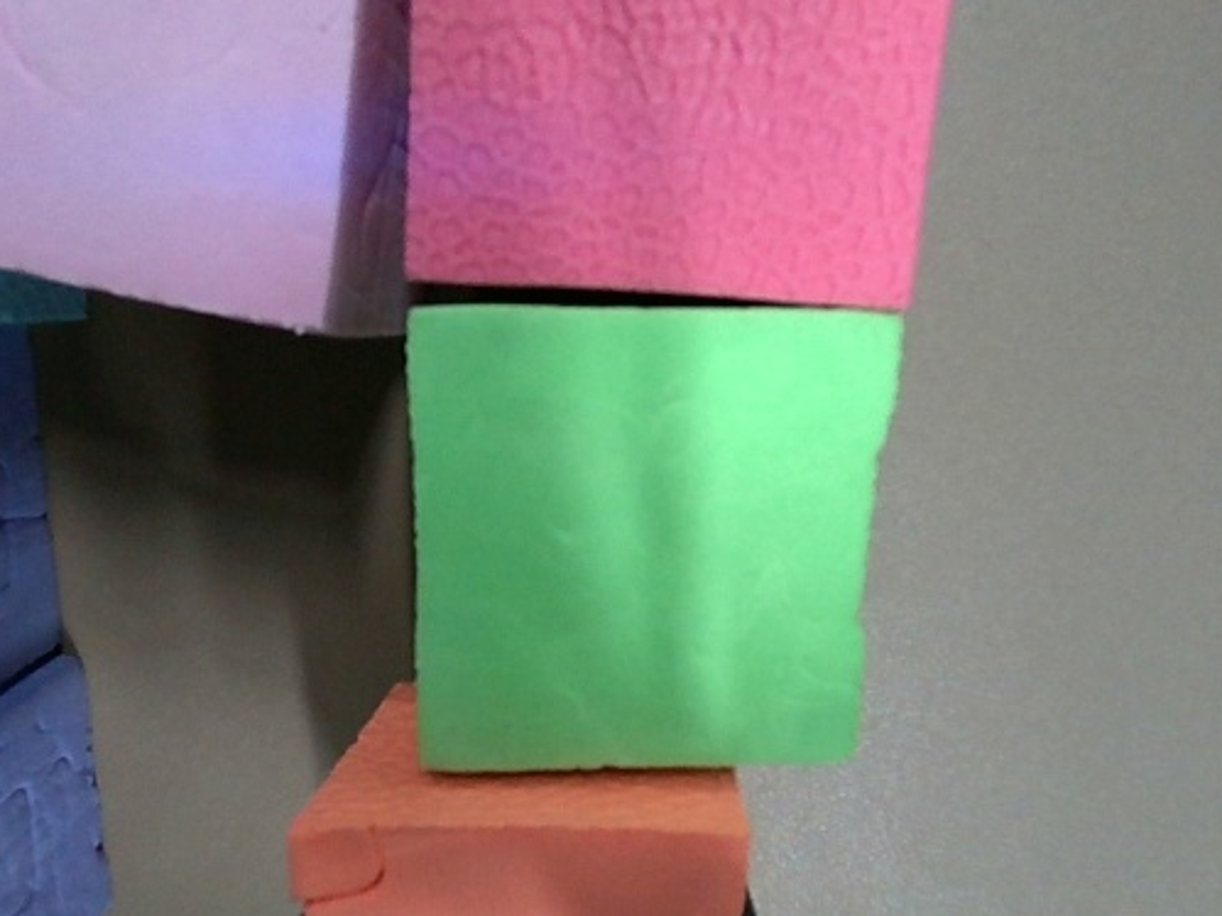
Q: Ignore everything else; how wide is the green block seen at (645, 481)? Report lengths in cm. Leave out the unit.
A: 5.6
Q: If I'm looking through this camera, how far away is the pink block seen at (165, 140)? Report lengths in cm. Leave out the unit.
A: 10.6
